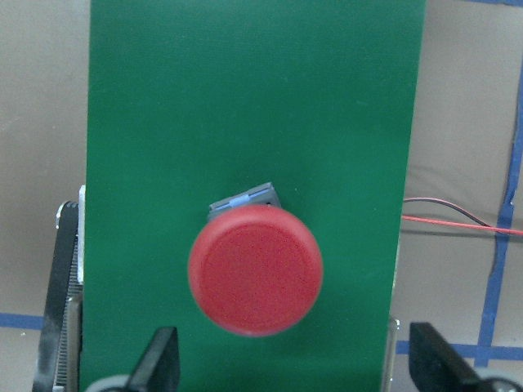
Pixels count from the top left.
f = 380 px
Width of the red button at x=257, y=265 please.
around 49 millimetres
